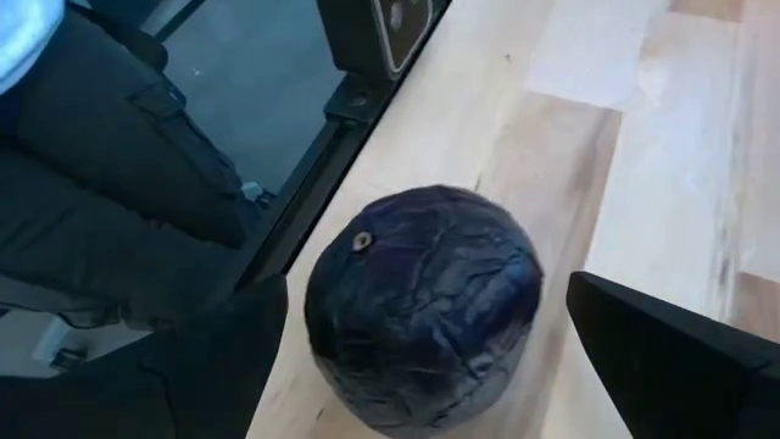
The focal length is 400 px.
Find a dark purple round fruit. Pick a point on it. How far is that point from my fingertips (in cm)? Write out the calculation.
Where the fingertips would meet: at (435, 288), depth ≈ 10.9 cm
Dark purple round fruit: at (423, 293), depth ≈ 8.1 cm
Ahead = object depth - fingertip depth = 8.1 - 10.9 = -2.8 cm
Right of the fingertips ≈ -0.5 cm
Down from the fingertips ≈ -0.4 cm
Distance = √(ahead² + right² + down²) = √((-2.8)² + (-0.5)² + (-0.4)²) = 2.9 cm
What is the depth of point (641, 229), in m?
0.137
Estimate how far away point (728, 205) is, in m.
0.139
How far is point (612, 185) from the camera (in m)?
0.147
